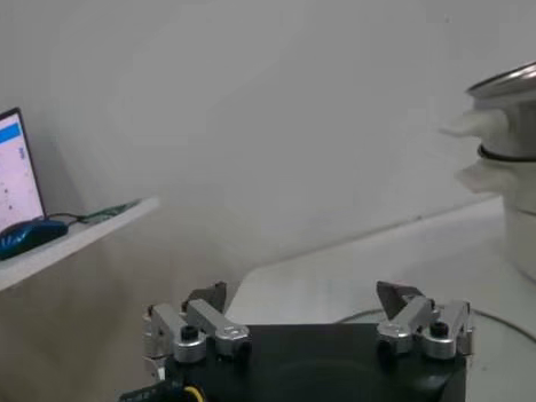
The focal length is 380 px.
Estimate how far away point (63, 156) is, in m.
0.802
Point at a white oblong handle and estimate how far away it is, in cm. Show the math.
Pixel: (481, 124)
Edges: (445, 126), (507, 123)
Span in pixels = √((507 − 445)² + (126 − 123)²) = 62 px
Actual span ≈ 5.7 cm
Depth = focal length × actual span / span in pixels = 380 × 5.7 / 62 = 34.9 cm
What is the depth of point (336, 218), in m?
0.740
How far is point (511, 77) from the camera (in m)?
0.464
